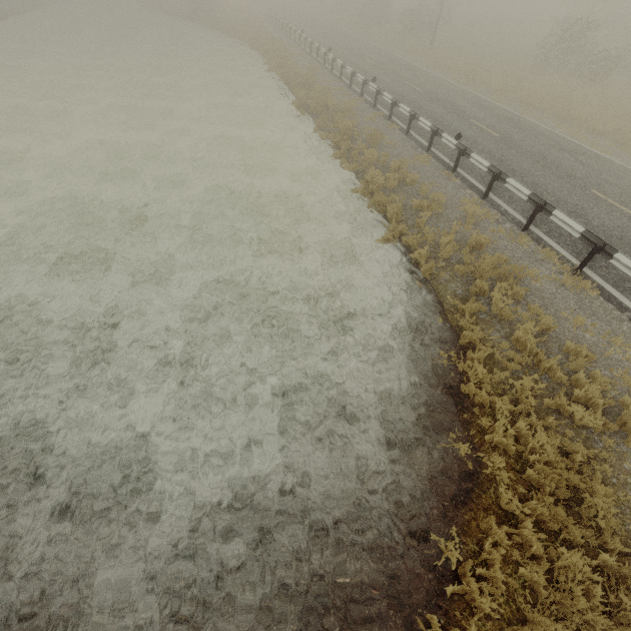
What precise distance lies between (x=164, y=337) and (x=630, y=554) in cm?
871

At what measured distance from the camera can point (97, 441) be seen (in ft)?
18.1

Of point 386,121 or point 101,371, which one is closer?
point 101,371

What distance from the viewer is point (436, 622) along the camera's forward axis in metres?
3.87

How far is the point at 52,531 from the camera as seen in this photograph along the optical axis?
15.2 ft

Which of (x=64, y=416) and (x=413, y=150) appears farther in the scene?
(x=413, y=150)

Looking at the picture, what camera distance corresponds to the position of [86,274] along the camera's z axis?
845cm

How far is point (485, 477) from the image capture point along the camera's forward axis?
17.0ft

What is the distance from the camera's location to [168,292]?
8102mm

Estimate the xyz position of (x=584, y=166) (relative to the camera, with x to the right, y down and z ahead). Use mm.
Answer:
(10581, -5855, 12538)

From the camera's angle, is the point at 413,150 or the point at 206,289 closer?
the point at 206,289

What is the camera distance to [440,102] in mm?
17651

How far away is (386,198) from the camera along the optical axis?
9.98 m

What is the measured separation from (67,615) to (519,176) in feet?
51.9

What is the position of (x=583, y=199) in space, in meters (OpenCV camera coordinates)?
(8.96, -3.87, 10.67)

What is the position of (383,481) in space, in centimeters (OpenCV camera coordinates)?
(109, 267, 518)

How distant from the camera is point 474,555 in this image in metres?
4.50

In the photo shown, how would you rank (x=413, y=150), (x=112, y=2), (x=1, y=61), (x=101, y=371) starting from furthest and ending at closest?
1. (x=112, y=2)
2. (x=1, y=61)
3. (x=413, y=150)
4. (x=101, y=371)

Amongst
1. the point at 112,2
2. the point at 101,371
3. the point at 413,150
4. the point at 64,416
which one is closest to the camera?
the point at 64,416

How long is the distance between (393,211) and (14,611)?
10960mm
